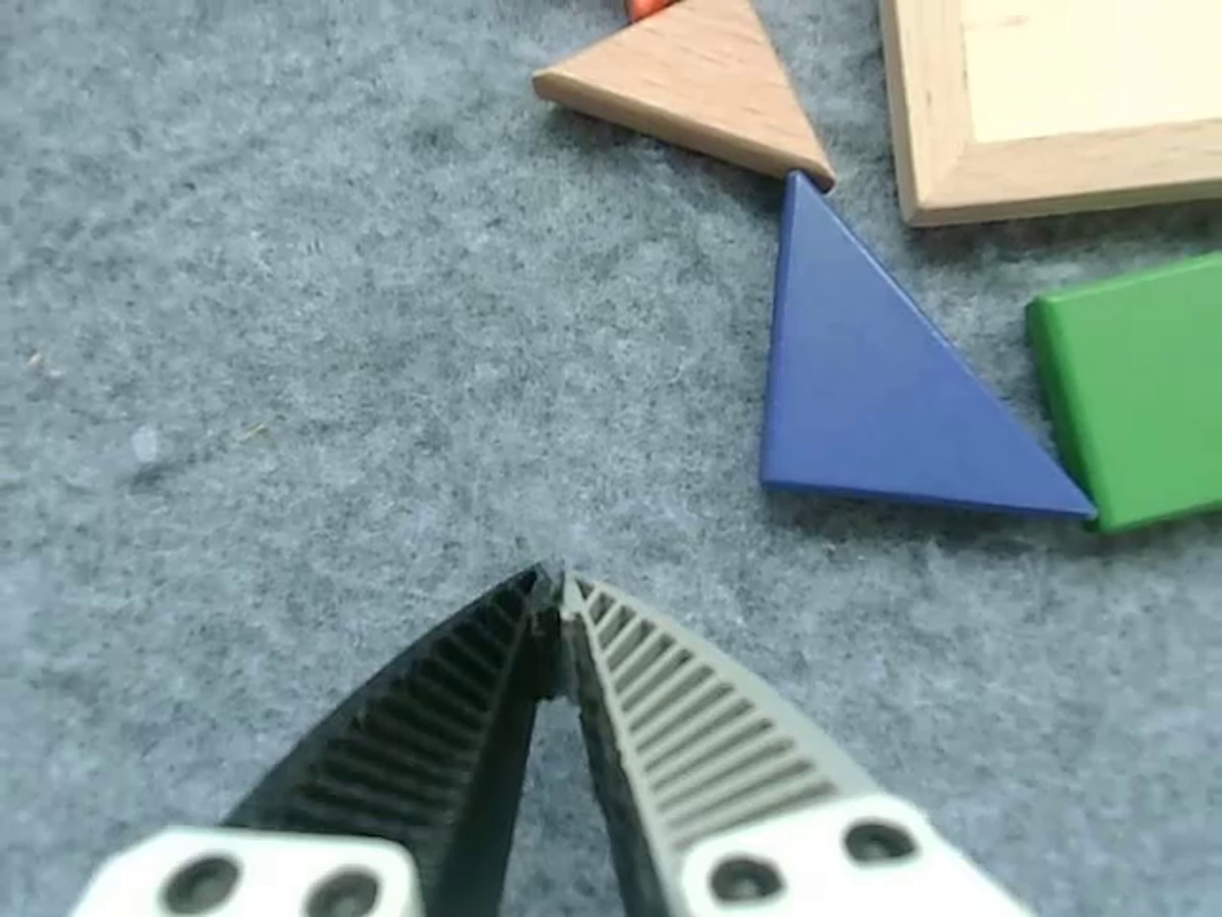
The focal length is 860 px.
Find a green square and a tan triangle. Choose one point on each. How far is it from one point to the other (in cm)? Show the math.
Green square: at (1144, 388), depth ≈ 12.0 cm
Tan triangle: at (692, 86), depth ≈ 12.7 cm
Difference across the image ≈ 7.7 cm
Depth difference = 12.7 - 12.0 = 0.7 cm
Total distance = √(difference across the image² + depth difference²) = √(7.7² + 0.7²) = 7.7 cm
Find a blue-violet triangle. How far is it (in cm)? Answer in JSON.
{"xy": [869, 392], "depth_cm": 12.2}
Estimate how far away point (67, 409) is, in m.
0.139
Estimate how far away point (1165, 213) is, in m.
0.131
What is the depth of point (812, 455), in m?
0.122
